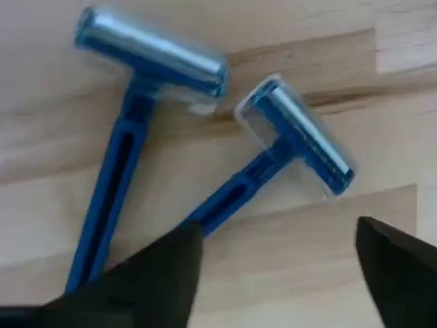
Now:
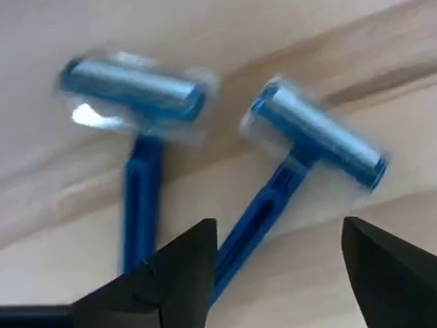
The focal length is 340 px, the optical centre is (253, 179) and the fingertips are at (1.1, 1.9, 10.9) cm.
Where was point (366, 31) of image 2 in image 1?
[287, 54]
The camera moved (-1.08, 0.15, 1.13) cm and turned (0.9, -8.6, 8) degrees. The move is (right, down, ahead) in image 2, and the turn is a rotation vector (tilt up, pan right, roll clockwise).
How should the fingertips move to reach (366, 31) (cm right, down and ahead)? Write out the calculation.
In image 1: (287, 54)
Lens distortion: small
Without the rotation = (287, 54) rotated by (-0.9, 8.6, -8) degrees = (321, 50)
Parallax in x = 321 - 366 = -45 px
Pixels from centre = 321 - 253 = 68 px
Depth = (focal length * move right - pixels from centre * move ahead) / parallax = (340 * (-1.08) - 68 * 1.13) / (-45) = (-367.2 - 76.84) / (-45) = -444.04 / (-45) = 9.9 cm
Right of the camera = (x - centre x) * depth / focal length = (366 - 253) * 9.9 / 340 = 3.3 cm
Down from the camera = (y - centre y) * depth / focal length = (31 - 179) * 9.9 / 340 = -4.3 cm
Offset = (right, down, depth) - fingertips = (3.3, -4.3, 9.9) - (1.1, 1.9, 10.9) = (2.2, -6.2, -1.0) cm
Would the fingertips close on that exact spot? no
